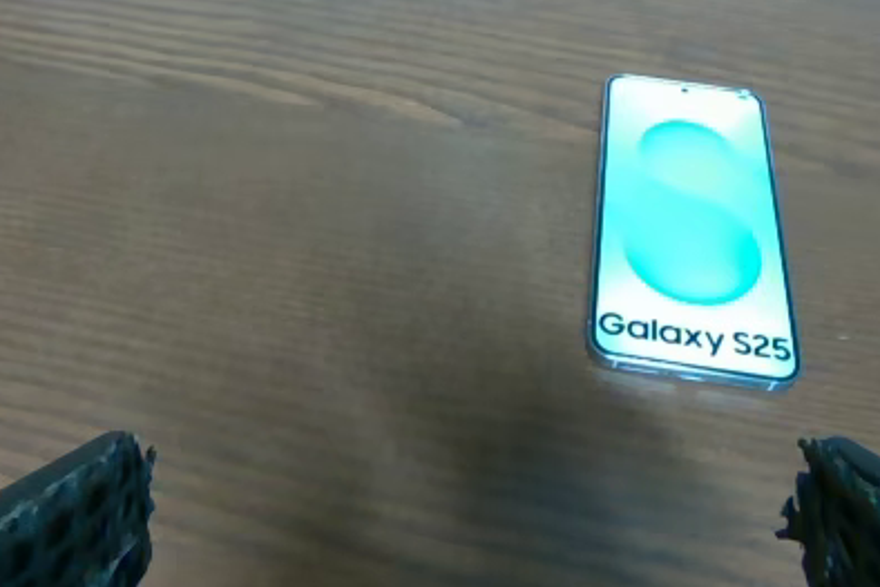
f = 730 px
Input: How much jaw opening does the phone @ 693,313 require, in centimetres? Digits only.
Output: 6.9
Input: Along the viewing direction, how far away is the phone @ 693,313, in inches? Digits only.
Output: 9.7
